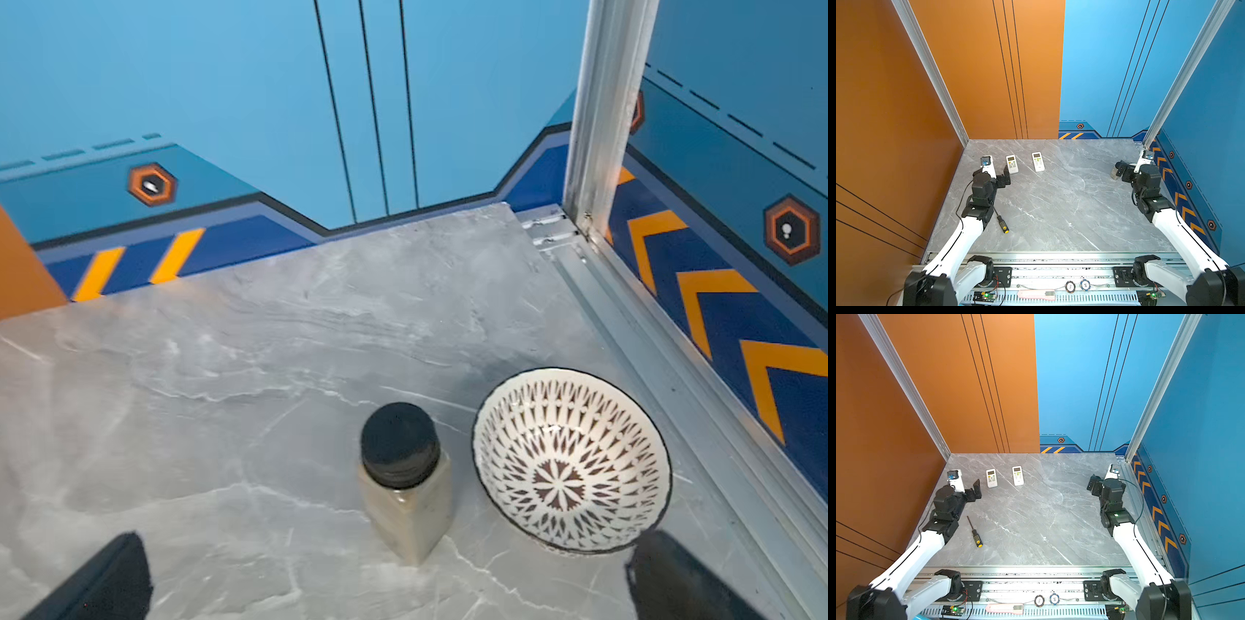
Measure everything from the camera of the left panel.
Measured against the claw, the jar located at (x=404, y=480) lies right.
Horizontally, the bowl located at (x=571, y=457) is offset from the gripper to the right.
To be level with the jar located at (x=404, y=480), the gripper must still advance 12.2 centimetres.
